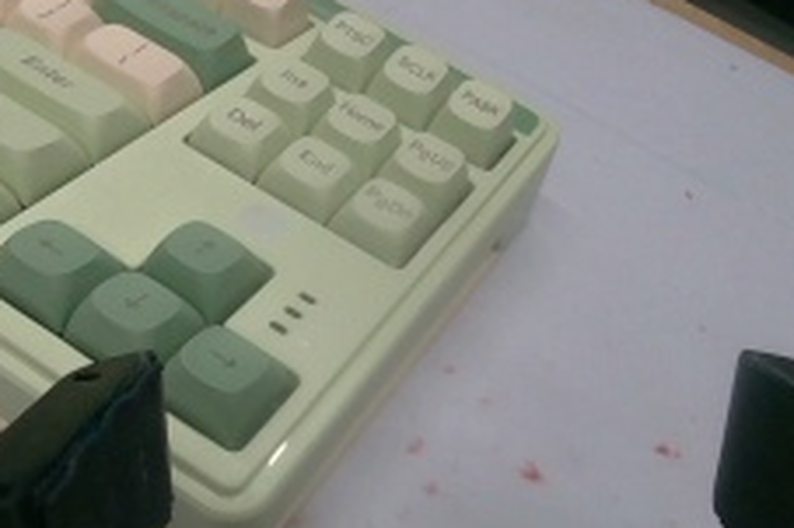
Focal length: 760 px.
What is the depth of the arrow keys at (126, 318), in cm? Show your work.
Actual size ≈ 1.7 cm
Endpoints: (96, 288), (165, 357)
Apparent size = sqrt((165 - 96)^2 + (357 - 288)^2) = 98 px
Distance = focal length * actual size / apparent size = 760 * 1.7 / 98 = 13.2 cm
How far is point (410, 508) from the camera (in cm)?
15.7
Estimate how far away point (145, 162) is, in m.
0.16
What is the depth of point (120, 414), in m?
0.08
